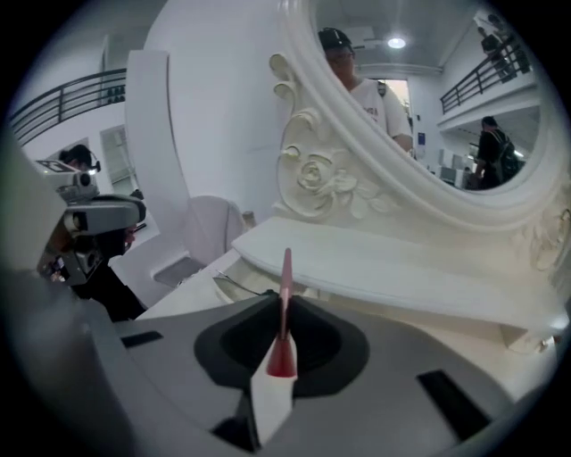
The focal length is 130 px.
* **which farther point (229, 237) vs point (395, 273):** Point (229, 237)
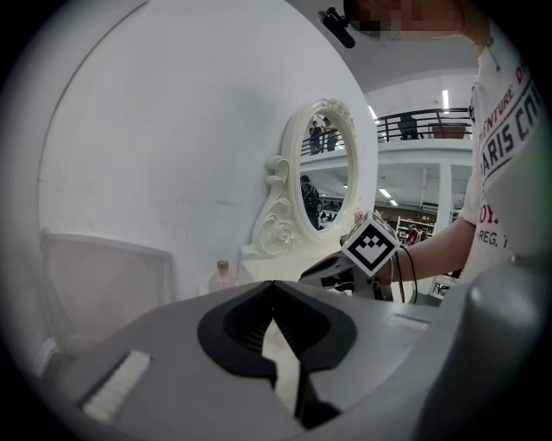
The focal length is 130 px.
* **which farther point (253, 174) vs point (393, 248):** Point (253, 174)
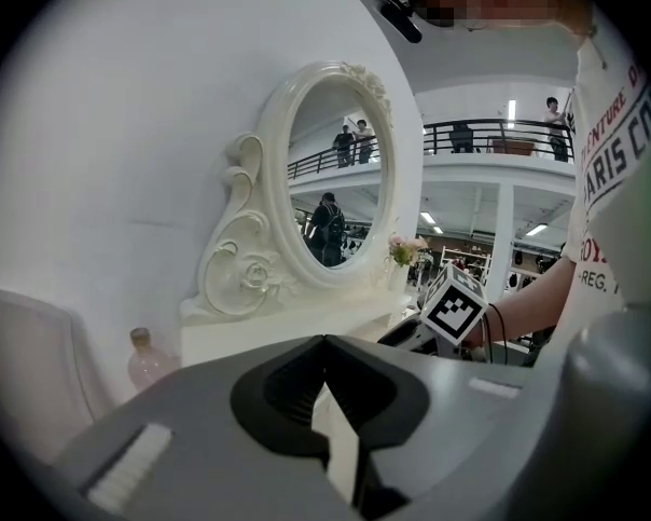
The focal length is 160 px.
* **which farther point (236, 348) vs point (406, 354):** Point (236, 348)
